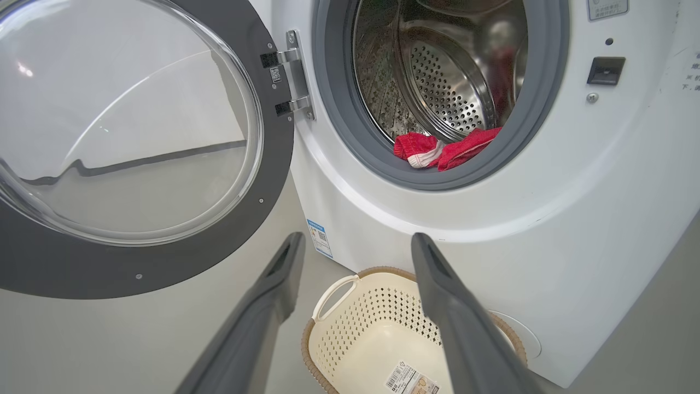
Which is farther from the spot the photo was taken from, pixel (521,120) or the door hinge at (299,81)? door hinge at (299,81)
What is the distance between the camera and pixel (343,243)? Measure in mm. Roughly is fine. 612
If I'm looking through this camera, how far away is pixel (493,146)? Measure in mm. Roughly is fine. 302
the depth at pixel (387,14)? Measure in mm. Roughly is fine. 561
